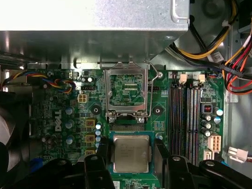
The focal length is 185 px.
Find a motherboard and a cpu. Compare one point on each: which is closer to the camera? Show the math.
Motherboard: at (69, 125), depth ≈ 21.9 cm
Cpu: at (131, 154), depth ≈ 15.4 cm
Comparison: 15.4 < 21.9
Closer: cpu
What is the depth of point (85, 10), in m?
0.08
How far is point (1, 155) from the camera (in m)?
0.14
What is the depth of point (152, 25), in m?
0.08
